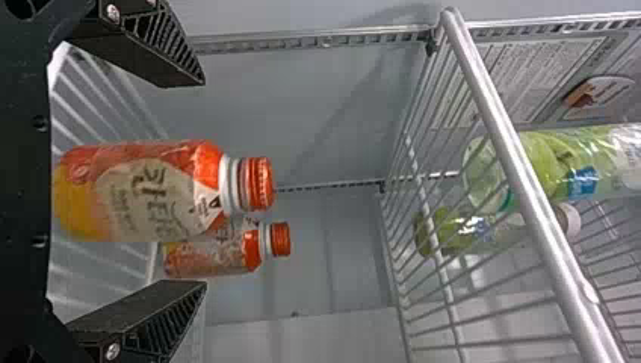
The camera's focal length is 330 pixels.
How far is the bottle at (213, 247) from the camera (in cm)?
32.5
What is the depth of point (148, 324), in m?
0.132
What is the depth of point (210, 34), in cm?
27.5
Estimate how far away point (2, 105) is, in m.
0.069
